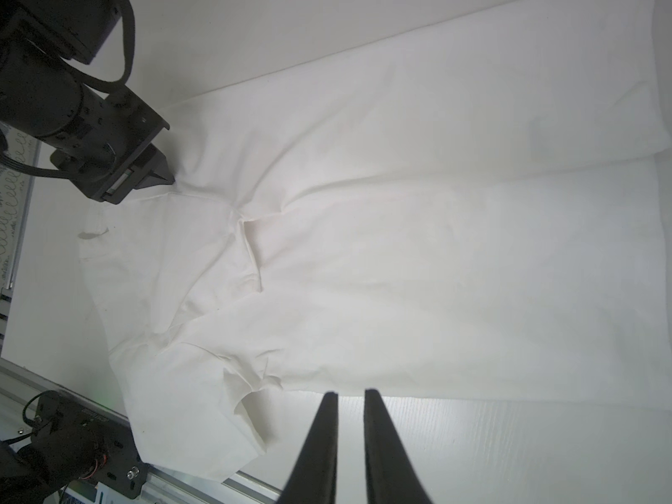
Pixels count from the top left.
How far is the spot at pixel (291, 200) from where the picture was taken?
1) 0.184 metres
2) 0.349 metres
2
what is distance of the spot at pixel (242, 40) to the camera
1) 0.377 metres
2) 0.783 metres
1
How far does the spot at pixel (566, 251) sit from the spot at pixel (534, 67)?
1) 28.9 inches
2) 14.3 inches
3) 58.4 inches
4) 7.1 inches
4
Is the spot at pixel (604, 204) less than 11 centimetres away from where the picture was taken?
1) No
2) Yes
1
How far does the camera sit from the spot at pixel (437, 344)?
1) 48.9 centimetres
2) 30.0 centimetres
2
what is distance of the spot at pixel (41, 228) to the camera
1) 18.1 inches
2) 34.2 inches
1
